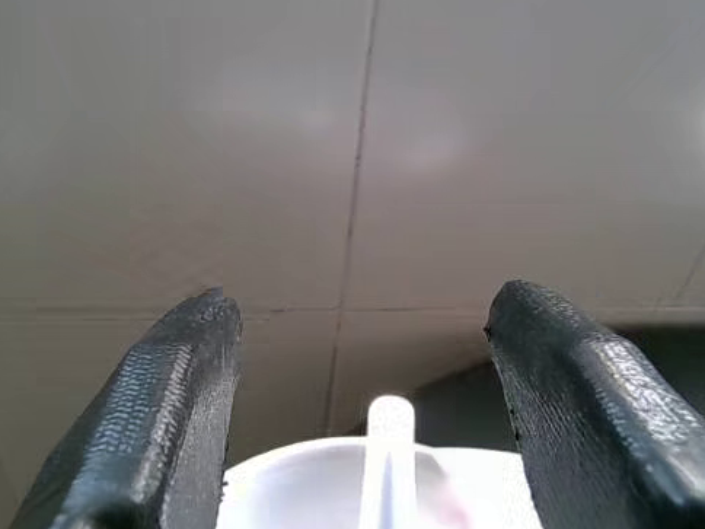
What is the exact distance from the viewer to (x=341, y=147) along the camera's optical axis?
26.2 cm

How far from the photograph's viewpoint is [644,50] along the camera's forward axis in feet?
0.832

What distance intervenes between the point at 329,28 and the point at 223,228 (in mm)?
104

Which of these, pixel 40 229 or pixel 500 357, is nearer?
pixel 500 357

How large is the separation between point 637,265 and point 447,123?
145 mm

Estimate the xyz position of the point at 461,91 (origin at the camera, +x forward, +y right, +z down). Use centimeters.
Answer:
(25.3, 4.5, -7.3)

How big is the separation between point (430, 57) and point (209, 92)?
9.1 cm

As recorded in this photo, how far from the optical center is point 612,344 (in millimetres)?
75

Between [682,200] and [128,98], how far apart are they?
268mm

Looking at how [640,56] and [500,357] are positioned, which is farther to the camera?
[640,56]

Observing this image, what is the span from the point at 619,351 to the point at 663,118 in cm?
24.1

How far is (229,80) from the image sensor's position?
236 mm

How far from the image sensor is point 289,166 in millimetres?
265

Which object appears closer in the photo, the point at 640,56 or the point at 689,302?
the point at 640,56

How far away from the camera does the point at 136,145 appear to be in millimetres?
247

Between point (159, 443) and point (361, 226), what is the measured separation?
233 mm

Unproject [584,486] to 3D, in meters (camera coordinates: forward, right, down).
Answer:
(0.069, 0.026, 0.025)

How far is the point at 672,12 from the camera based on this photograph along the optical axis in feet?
0.804

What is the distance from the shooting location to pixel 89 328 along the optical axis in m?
0.304

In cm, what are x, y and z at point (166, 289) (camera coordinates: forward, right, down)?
(29.6, -9.5, 1.3)

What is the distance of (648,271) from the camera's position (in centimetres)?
33.1

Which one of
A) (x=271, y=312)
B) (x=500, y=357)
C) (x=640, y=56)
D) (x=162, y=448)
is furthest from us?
(x=271, y=312)

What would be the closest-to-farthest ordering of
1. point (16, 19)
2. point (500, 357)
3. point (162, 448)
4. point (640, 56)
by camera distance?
point (162, 448) < point (500, 357) < point (16, 19) < point (640, 56)
